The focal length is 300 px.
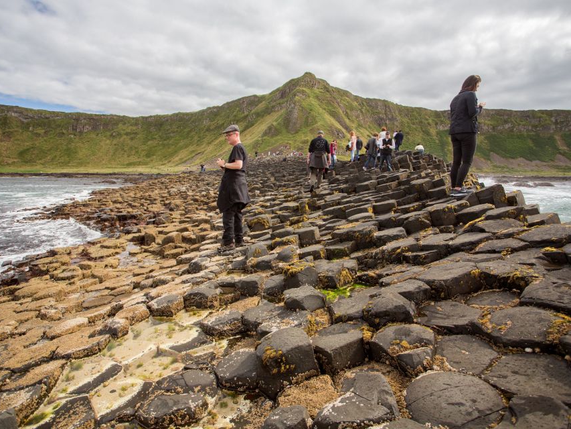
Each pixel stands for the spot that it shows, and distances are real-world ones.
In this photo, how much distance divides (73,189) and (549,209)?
54.8 meters

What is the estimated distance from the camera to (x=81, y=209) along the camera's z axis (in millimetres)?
22853

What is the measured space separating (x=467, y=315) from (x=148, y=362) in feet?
11.5

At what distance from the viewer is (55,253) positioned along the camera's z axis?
11427 mm

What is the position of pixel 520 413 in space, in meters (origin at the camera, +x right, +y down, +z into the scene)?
(1.43, 1.21, 1.82)

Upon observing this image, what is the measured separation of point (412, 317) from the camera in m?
3.04

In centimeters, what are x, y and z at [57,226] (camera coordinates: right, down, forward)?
(-1302, 71, 1781)

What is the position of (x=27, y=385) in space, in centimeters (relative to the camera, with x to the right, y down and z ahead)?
(-264, 175, 320)

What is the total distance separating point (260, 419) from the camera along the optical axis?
255 cm

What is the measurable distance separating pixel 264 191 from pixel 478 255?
54.7ft

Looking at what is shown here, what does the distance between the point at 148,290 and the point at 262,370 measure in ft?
14.1

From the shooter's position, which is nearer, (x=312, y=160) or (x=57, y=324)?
(x=57, y=324)

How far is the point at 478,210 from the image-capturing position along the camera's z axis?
5499 millimetres

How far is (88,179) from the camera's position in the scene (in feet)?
222

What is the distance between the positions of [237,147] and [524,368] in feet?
21.1

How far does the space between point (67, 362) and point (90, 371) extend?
42 centimetres

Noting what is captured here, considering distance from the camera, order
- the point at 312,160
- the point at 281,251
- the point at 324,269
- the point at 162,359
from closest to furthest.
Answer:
the point at 162,359
the point at 324,269
the point at 281,251
the point at 312,160

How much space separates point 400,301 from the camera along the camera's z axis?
3.13 m

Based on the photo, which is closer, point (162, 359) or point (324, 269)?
point (162, 359)

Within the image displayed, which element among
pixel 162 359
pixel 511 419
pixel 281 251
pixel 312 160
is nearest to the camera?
pixel 511 419

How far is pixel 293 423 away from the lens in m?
2.17

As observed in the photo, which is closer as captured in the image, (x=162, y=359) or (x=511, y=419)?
(x=511, y=419)

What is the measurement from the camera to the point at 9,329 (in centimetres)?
526
